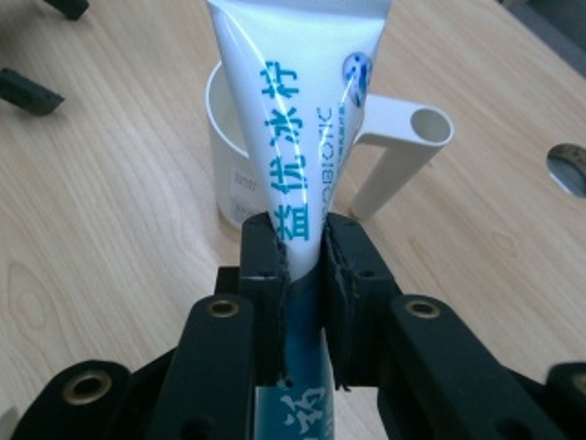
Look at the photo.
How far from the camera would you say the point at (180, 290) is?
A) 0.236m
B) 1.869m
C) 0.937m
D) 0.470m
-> A)
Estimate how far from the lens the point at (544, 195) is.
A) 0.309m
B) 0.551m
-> A)
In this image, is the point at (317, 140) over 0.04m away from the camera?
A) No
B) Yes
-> B)
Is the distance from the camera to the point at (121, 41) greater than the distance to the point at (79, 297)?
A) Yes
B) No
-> A)
